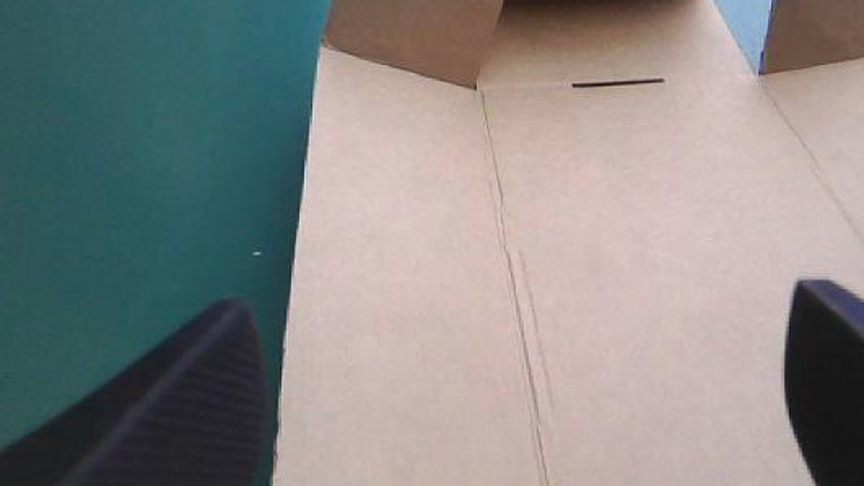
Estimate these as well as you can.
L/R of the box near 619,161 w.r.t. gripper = right
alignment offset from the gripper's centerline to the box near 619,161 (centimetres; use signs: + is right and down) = [6.0, 10.1]
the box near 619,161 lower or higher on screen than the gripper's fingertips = higher
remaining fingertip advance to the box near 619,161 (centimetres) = 31.6
